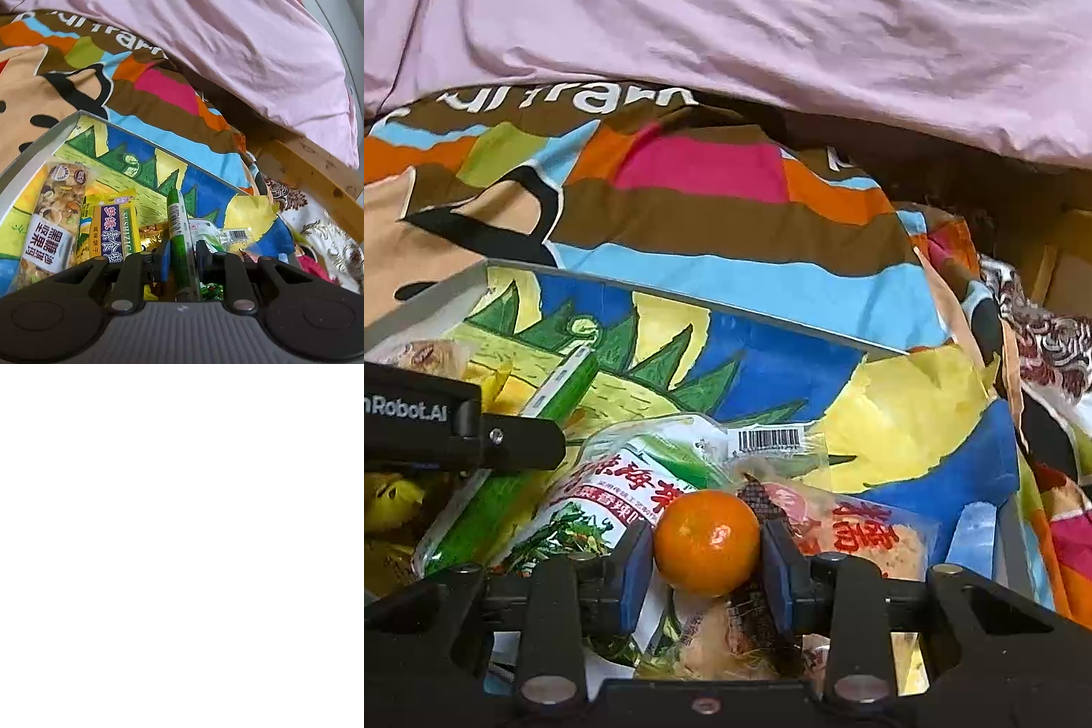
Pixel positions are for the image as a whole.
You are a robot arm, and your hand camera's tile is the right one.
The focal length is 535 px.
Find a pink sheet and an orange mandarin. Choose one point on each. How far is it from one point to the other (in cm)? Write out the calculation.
Pink sheet: pixel (772, 22), depth ≈ 45.6 cm
Orange mandarin: pixel (708, 543), depth ≈ 12.9 cm
Gap across the image ≈ 44.6 cm
Depth gap = 45.6 − 12.9 = 32.7 cm
Distance = √(gap across the image² + depth gap²) = √(44.6² + 32.7²) = 55.3 cm
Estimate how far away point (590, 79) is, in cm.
49.0
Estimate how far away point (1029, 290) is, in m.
0.550
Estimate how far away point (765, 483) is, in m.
0.203
